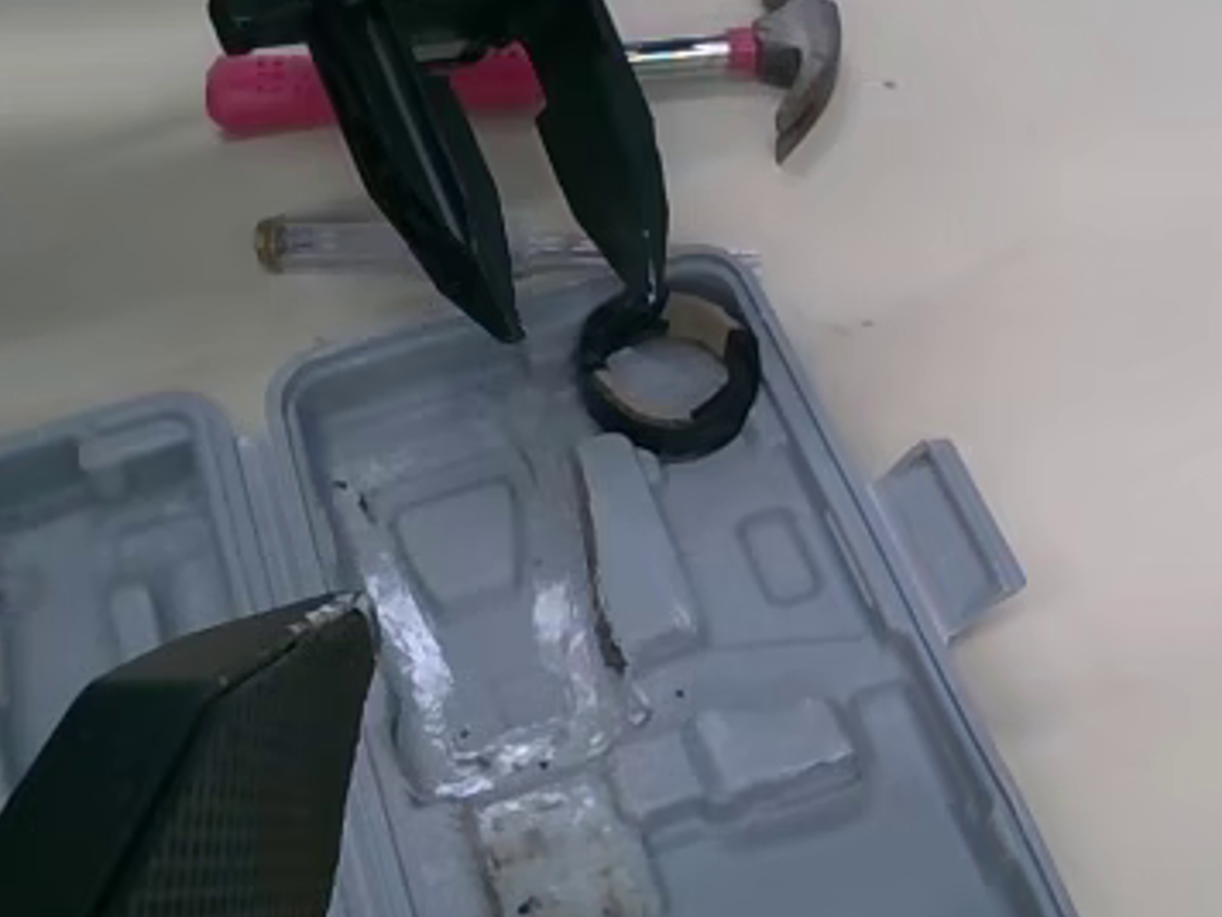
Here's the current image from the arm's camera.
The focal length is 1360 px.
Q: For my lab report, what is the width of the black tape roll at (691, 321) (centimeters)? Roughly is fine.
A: 4
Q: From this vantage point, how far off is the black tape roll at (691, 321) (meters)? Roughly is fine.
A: 0.33
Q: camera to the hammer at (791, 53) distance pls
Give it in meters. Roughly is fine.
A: 0.38
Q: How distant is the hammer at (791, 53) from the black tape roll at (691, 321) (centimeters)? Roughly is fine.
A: 10
